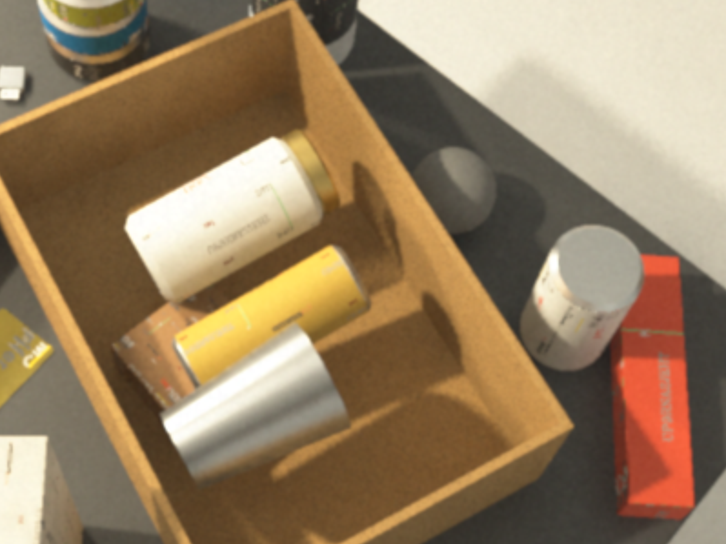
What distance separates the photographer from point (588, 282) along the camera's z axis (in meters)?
0.966

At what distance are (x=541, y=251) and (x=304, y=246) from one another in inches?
7.34

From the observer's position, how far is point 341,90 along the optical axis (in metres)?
1.021

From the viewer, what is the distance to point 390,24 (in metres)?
2.252

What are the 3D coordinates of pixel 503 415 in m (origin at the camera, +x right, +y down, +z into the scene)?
(0.101, 0.104, 1.021)

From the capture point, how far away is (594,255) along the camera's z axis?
97.5cm

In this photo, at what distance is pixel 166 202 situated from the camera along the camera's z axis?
98.2 cm

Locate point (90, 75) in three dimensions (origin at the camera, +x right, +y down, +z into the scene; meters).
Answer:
(-0.221, -0.159, 1.129)

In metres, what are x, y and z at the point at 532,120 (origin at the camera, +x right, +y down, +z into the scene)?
(0.265, -0.236, 2.198)

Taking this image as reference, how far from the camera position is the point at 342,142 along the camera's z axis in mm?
1072

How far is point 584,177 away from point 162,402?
129.8 cm

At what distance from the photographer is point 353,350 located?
41.70 inches

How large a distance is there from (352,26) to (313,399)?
0.376 metres

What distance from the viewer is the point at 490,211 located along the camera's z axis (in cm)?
108.5

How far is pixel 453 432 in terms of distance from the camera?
1.039 m
